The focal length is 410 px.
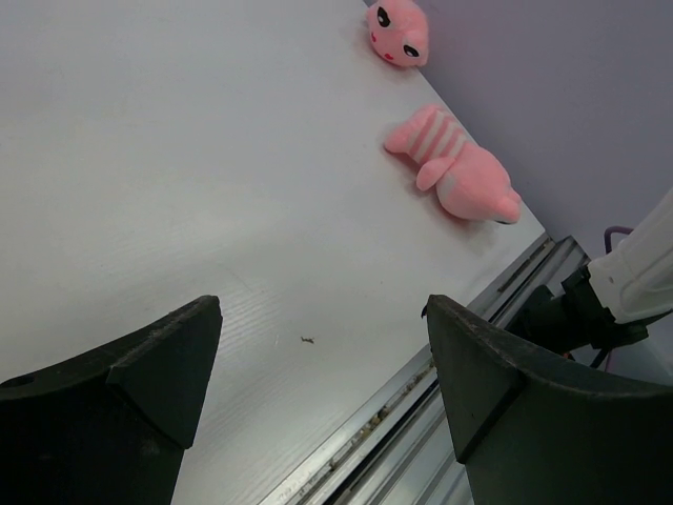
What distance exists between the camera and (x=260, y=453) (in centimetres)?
28.1

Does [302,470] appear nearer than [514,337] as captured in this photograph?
No

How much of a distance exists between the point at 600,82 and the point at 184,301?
68.2 cm

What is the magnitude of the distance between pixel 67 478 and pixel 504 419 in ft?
0.277

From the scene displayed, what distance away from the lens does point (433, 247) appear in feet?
1.649

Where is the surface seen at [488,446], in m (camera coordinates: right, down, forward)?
(0.035, 0.045, 0.097)

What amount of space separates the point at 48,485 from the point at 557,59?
794 mm

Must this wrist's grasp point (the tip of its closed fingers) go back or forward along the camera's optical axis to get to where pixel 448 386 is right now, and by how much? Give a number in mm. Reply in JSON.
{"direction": "back", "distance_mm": 19}

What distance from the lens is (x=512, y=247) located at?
0.609 m

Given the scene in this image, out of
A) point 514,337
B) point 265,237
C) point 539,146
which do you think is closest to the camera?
point 514,337

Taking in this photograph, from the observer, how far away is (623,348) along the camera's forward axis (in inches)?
25.64

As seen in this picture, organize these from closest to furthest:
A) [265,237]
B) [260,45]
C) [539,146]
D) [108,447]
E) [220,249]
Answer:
[108,447]
[220,249]
[265,237]
[260,45]
[539,146]

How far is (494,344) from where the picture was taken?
0.315 feet

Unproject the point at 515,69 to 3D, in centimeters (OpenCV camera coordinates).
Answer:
(30.1, -32.2, 69.7)

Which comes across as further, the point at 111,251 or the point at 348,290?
the point at 348,290

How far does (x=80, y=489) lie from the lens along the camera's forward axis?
0.246 feet

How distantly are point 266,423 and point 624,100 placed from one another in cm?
68.4

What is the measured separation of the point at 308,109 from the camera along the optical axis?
506 millimetres

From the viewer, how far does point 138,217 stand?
318 millimetres

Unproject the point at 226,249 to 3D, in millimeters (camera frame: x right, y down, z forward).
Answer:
(-95, -7, 347)

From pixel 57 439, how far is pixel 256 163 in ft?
1.216

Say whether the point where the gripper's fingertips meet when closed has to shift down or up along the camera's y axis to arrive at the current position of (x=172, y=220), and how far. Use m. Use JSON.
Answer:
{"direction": "up", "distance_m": 0.047}

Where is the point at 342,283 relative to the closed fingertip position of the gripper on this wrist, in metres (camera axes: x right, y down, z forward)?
(0.009, 0.008, 0.247)

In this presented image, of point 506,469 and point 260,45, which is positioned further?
point 260,45

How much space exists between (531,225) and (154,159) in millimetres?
582

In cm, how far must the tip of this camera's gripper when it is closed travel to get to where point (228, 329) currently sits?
18.5

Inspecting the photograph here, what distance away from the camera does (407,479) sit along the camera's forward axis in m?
0.332
